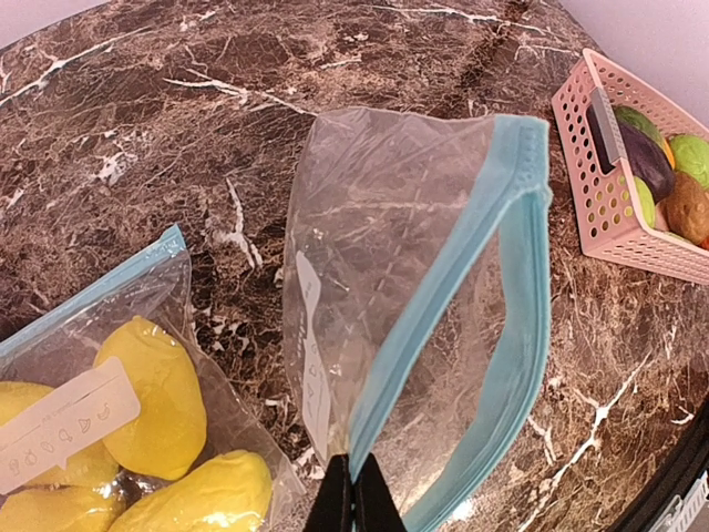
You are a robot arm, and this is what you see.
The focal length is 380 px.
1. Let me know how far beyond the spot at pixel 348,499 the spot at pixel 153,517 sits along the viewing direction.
Approximately 77 millimeters.
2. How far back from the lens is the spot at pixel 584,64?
Approximately 287 millimeters.
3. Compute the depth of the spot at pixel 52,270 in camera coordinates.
Approximately 214 millimeters.
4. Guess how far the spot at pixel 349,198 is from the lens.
Approximately 276 millimeters.
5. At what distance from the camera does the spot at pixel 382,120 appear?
Approximately 302 millimeters.
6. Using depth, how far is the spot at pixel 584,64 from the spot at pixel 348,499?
Approximately 405 millimeters.
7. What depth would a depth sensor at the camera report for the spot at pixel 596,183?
Approximately 284 millimeters.
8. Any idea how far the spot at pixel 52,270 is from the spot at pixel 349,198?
Approximately 225 millimeters.
